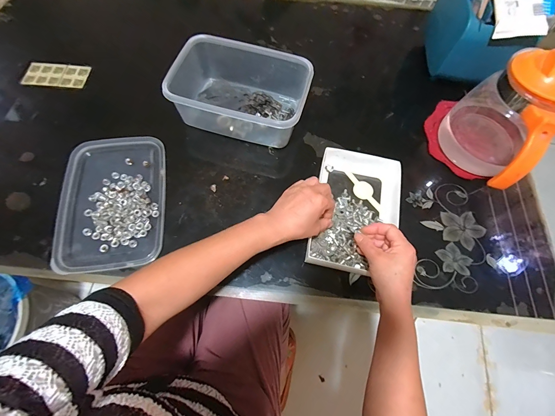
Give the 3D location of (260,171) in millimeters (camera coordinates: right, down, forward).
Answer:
(-32, -68, 517)

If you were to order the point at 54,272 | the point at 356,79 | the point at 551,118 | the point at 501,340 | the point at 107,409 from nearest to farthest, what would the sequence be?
the point at 107,409 < the point at 551,118 < the point at 54,272 < the point at 356,79 < the point at 501,340

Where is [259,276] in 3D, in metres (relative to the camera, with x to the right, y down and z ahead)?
(-0.029, 0.111, 0.444)

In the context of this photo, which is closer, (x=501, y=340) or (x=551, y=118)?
(x=551, y=118)

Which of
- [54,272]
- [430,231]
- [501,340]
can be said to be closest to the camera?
[54,272]

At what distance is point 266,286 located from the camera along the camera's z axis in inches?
17.27

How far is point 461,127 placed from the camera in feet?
1.75

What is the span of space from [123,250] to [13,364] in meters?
0.25

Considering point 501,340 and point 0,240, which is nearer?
point 0,240

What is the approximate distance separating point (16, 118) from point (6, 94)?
70 mm

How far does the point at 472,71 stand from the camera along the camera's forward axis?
1.766ft

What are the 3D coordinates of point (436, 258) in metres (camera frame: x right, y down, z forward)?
(0.269, 0.085, 0.466)

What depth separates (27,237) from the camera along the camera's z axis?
44.0cm

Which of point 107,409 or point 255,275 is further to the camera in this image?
point 255,275

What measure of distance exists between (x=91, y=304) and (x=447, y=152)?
623mm

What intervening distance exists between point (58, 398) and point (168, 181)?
1.131ft

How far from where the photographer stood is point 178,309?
1.112 feet

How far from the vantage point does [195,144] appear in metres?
0.54

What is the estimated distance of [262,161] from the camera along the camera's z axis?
0.53 m

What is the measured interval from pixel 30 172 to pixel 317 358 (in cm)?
79.7

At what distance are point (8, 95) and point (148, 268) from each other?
52.4 cm

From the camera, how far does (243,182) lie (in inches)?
19.95

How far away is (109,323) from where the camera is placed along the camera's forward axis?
264 mm
